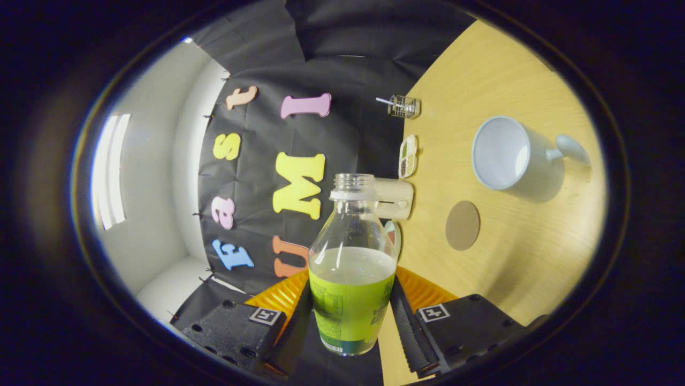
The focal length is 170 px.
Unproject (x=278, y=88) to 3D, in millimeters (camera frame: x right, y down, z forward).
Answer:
(-405, -722, 745)

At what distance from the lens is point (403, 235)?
60.6cm

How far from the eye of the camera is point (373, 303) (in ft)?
0.310

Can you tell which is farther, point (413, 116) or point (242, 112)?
point (242, 112)

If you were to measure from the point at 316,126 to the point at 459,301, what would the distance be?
2.871 ft

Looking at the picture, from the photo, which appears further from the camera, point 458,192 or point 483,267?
point 458,192

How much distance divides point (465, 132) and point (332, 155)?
24.13 inches

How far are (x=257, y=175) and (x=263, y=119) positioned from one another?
37.0 centimetres

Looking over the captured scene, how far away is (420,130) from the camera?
1.731 ft

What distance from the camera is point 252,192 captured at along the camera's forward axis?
0.877 meters

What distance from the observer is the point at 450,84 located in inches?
11.02

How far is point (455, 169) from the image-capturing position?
0.315 metres

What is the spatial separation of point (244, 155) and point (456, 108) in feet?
3.338

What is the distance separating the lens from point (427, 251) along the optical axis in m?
0.378

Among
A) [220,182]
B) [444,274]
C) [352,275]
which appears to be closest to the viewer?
[352,275]

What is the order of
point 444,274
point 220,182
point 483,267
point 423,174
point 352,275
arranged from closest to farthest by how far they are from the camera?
point 352,275, point 483,267, point 444,274, point 423,174, point 220,182

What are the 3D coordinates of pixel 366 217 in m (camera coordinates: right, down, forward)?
(0.012, 0.016, 0.111)

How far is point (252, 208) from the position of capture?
2.929 feet

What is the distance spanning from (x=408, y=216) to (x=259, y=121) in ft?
3.068

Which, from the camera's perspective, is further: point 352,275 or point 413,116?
point 413,116

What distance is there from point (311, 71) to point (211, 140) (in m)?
0.836

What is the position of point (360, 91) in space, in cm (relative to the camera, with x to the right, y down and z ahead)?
(6.6, -60.1, 70.6)

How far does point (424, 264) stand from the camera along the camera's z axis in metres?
0.372
